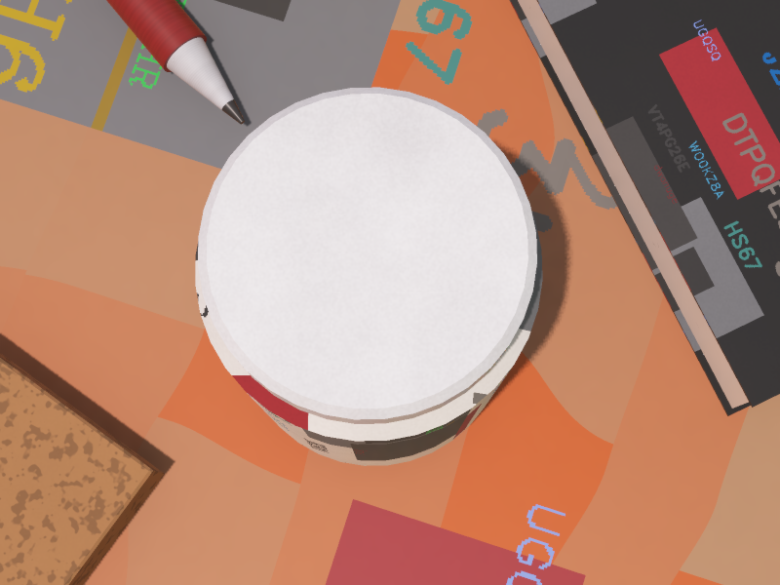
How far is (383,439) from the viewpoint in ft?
0.976

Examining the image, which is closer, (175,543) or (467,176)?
(467,176)

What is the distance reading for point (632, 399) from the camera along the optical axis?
40.4 cm

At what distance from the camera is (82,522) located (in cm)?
37.7

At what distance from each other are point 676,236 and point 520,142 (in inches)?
2.35

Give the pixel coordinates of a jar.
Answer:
(369, 272)

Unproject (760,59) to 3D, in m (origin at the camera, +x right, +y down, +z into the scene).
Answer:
(0.103, -0.065, 0.392)

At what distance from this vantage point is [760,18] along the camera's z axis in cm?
39.4

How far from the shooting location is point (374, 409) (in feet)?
0.916

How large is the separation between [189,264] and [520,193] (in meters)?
0.150

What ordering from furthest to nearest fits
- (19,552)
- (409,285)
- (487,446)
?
(487,446), (19,552), (409,285)

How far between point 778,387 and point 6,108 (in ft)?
0.777

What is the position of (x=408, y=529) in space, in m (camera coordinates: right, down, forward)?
(0.005, 0.067, 0.397)

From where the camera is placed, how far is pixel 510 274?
0.284m

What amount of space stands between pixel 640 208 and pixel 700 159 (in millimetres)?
23

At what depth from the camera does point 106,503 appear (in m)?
0.378

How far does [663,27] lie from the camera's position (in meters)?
0.394

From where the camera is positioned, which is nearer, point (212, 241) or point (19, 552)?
point (212, 241)
